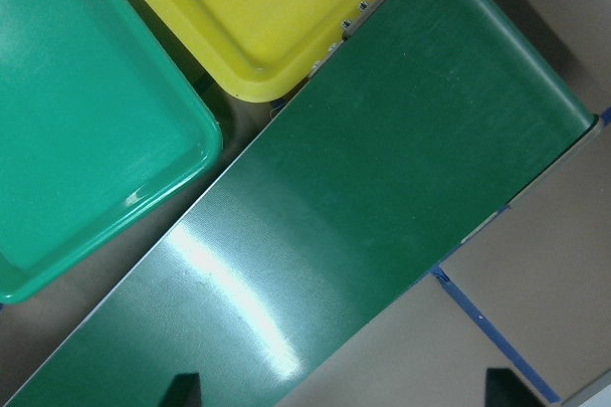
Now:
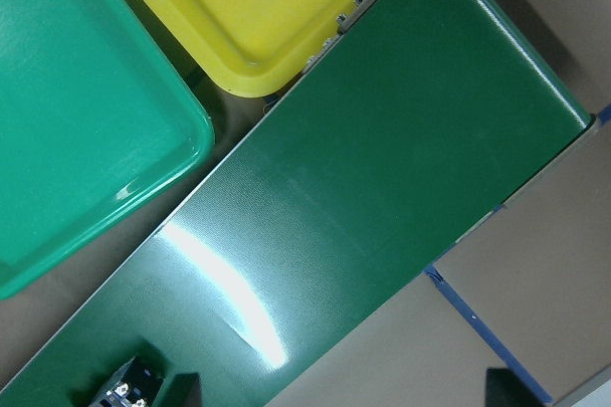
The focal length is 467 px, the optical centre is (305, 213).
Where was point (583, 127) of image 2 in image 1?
[586, 127]
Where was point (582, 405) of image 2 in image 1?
[590, 404]
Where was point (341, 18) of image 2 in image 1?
[345, 24]
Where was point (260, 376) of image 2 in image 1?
[268, 378]
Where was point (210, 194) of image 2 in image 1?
[219, 197]
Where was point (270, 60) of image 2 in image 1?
[276, 66]
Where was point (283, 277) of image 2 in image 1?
[291, 279]
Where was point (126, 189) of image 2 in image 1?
[135, 194]
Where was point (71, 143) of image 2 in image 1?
[83, 149]
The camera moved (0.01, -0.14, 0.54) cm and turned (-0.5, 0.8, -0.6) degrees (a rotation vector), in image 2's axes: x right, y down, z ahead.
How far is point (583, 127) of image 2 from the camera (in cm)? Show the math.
Match in image 1: (586, 127)
Lens distortion: small
Without the rotation = (586, 127) rotated by (0.5, -0.8, 0.6) degrees = (579, 126)
Parallax in x = 579 - 583 = -4 px, too small to triangulate
Depth by eye ~ 29.1 cm
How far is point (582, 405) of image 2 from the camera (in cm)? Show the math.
Match in image 1: (590, 404)
Lens distortion: small
Without the rotation = (590, 404) rotated by (0.5, -0.8, 0.6) degrees = (578, 401)
Parallax in x = 578 - 582 = -4 px, too small to triangulate
Depth by eye ~ 41.9 cm
